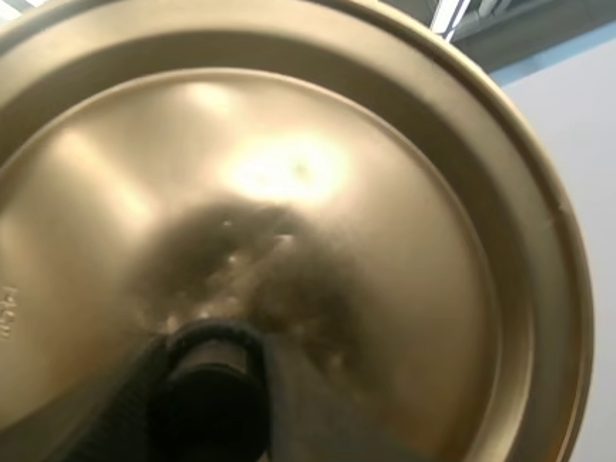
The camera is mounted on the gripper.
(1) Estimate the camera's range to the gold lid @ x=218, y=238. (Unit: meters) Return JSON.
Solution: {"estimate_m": 0.136}
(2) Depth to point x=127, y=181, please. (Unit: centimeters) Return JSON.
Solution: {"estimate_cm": 13.3}
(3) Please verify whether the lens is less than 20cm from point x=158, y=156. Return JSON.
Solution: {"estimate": true}
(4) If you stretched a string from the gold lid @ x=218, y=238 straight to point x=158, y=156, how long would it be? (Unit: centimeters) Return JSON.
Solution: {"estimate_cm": 2.5}
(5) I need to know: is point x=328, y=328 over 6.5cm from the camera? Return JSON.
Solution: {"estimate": true}
